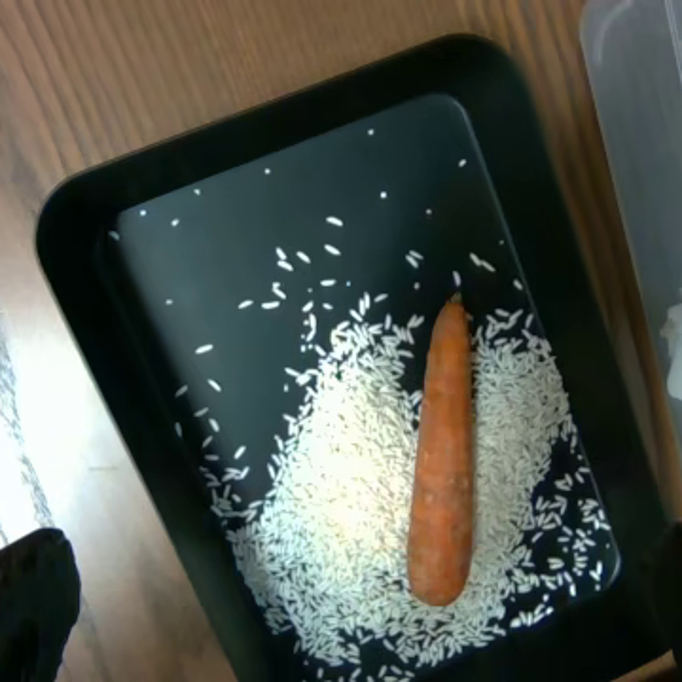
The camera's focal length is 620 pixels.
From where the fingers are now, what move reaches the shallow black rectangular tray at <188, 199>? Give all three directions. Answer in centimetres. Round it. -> left 7; up 1; forward 18
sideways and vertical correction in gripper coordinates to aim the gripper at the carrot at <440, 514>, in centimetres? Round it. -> right 3; down 10
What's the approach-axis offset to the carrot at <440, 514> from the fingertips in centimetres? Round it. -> 13
